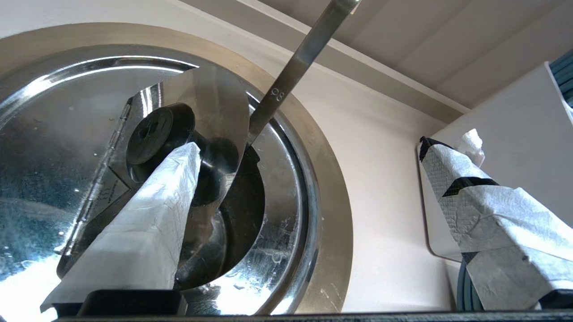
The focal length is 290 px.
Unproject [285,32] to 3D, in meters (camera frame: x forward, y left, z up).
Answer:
(0.303, 0.004, 0.135)

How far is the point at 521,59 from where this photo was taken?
348mm

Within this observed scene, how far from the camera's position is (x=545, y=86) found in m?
0.248

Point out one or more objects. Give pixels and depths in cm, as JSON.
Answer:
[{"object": "well", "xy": [243, 210], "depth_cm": 22.7}, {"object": "white container", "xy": [515, 133], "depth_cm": 25.0}]

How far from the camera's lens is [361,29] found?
0.326m

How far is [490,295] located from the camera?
0.266ft

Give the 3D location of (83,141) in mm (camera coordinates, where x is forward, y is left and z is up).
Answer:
(190, 136, 13)

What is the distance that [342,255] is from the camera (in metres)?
0.252

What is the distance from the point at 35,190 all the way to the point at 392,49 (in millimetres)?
359

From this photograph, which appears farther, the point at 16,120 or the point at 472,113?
the point at 472,113

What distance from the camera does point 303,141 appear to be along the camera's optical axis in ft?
0.905

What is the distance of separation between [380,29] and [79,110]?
0.986 ft

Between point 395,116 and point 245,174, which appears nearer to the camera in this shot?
point 245,174

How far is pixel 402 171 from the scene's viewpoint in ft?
1.102

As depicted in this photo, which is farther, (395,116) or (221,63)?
(395,116)

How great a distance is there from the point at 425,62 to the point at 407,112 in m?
0.065

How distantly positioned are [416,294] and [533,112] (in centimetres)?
19.3

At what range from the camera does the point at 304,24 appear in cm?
30.6
